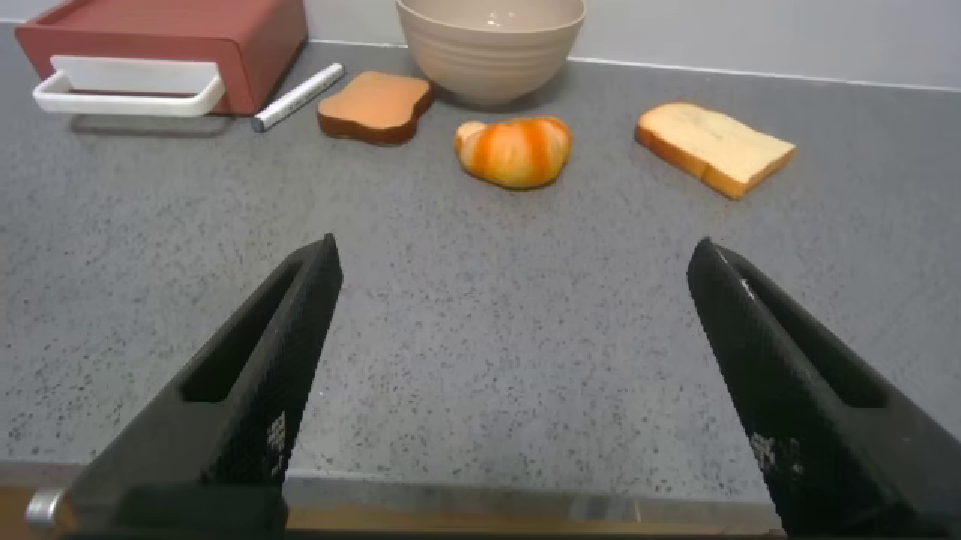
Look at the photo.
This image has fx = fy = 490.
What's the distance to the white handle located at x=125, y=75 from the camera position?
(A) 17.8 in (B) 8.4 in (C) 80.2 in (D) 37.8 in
A
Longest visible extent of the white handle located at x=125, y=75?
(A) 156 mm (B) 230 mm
A
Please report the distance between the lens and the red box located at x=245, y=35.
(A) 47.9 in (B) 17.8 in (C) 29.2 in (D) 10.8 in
B
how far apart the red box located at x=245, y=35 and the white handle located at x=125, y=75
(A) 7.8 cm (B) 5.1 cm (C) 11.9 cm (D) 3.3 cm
C
